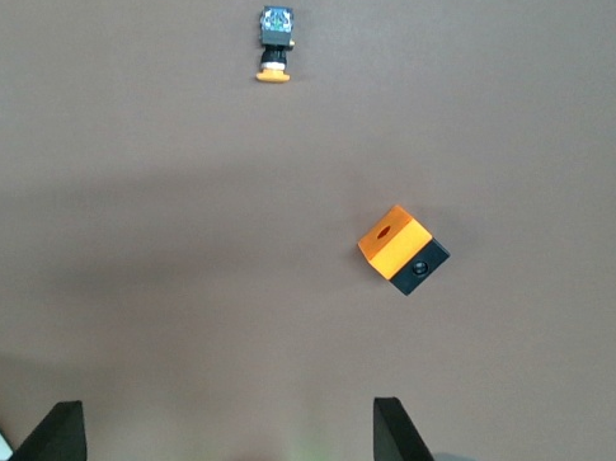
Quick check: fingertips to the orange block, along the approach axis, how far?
16 in.
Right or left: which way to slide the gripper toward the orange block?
Right.
